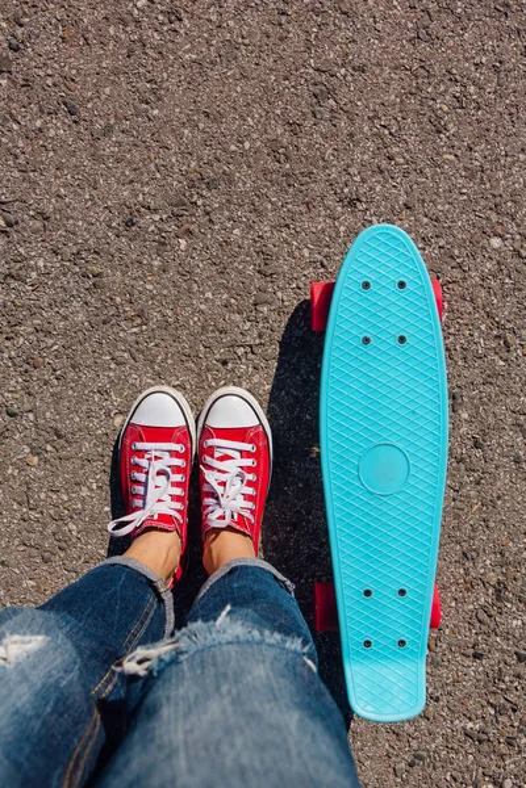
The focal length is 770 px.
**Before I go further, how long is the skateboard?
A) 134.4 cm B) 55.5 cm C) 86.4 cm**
B

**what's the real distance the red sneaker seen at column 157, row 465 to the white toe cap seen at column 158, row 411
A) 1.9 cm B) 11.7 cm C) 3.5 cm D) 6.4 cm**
D

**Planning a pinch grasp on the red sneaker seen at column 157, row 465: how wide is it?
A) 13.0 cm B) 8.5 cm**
B

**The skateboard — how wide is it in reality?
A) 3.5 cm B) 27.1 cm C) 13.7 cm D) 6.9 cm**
C

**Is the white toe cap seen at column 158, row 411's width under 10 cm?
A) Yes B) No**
A

